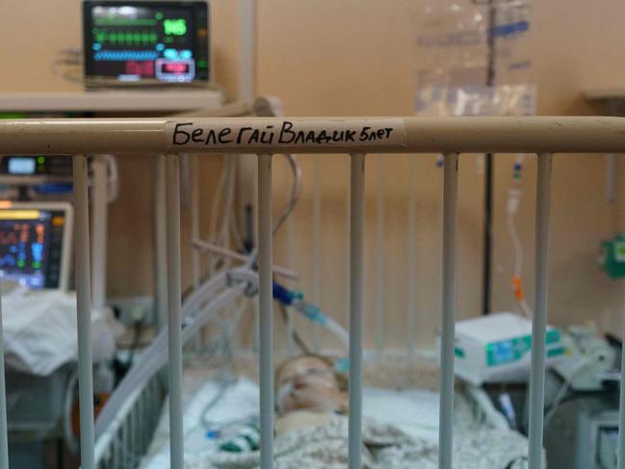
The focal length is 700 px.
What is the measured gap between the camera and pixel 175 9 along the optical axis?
199 centimetres

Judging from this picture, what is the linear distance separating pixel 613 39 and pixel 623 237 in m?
0.61

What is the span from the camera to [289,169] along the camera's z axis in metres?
2.22

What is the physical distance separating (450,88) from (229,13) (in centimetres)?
74

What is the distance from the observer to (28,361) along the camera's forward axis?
1.51 meters

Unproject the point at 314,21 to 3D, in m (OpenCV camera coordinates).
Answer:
(0.01, -0.68, 2.22)

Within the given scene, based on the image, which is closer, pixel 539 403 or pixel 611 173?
pixel 539 403

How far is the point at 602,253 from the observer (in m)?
2.26

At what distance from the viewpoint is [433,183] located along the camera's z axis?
2271 mm

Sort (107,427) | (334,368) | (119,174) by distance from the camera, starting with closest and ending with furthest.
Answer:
(107,427), (334,368), (119,174)

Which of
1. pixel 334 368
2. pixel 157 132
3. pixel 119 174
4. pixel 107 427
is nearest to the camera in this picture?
pixel 157 132

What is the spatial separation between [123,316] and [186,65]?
826 mm

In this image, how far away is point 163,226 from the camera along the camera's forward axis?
7.16 feet

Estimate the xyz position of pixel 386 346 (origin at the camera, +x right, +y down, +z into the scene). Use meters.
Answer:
(0.25, 0.38, 2.35)

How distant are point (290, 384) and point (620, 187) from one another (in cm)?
126

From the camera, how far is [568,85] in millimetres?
2240

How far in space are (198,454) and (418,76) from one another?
1.33 m

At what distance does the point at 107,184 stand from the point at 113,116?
20 centimetres

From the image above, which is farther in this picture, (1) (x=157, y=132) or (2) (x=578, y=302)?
(2) (x=578, y=302)

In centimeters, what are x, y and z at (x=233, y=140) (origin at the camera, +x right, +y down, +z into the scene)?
(-8, -10, 70)

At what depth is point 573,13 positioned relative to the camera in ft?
7.13

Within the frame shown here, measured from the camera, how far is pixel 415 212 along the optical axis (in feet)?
7.47
